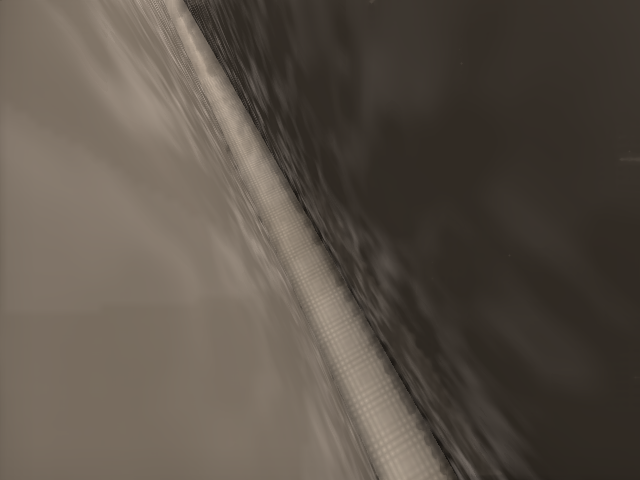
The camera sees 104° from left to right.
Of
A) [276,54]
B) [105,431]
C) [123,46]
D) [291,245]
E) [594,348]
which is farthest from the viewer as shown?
[291,245]

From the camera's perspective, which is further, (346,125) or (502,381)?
(346,125)

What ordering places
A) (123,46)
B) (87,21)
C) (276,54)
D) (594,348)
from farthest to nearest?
(276,54)
(123,46)
(87,21)
(594,348)

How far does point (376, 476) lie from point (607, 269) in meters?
0.429

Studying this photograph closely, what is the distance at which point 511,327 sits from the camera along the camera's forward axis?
97 millimetres

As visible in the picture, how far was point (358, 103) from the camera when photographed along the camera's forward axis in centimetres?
12.6

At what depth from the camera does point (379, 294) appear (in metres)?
0.277

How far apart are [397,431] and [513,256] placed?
0.425 m

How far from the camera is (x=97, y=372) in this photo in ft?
0.137

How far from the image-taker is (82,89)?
0.267 feet

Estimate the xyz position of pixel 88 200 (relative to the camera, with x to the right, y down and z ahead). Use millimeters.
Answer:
(-55, -9, 59)

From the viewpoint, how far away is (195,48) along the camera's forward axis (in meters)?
1.087

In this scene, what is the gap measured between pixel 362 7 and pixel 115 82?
111 mm

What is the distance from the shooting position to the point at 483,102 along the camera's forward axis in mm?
66

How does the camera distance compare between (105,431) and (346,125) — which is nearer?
(105,431)

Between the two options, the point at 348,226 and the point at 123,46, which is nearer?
the point at 123,46

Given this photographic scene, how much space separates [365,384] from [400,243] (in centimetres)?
35.6

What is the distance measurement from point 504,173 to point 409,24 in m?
0.053

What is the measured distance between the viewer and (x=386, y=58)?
3.63 inches

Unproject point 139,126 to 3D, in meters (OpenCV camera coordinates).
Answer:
(-0.083, -0.052, 0.115)

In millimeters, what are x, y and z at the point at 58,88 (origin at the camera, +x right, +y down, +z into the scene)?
(-72, -42, 69)

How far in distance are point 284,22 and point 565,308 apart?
0.701ft

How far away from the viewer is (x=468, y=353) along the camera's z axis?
0.464 feet
